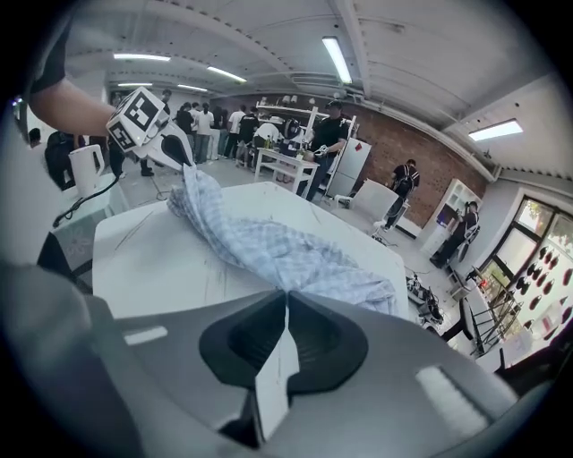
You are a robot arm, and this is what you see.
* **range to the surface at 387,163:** 278.2 cm
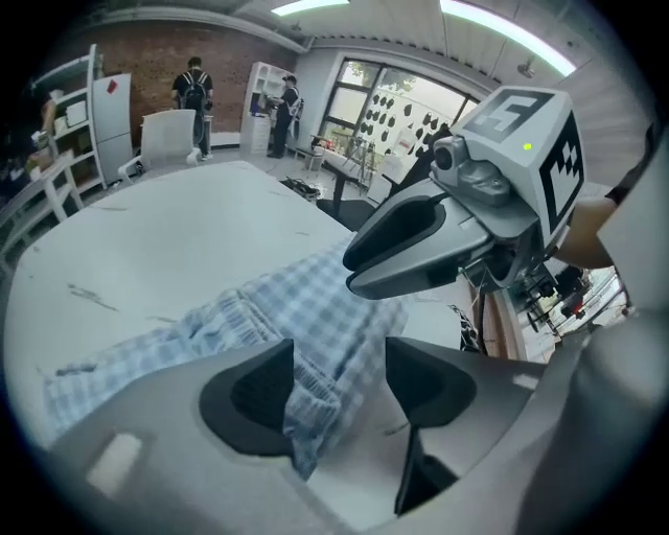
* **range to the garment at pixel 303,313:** 16.8 cm
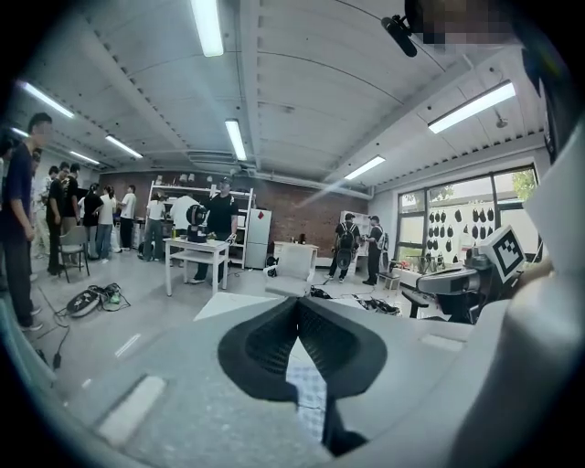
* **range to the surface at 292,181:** 379.9 cm
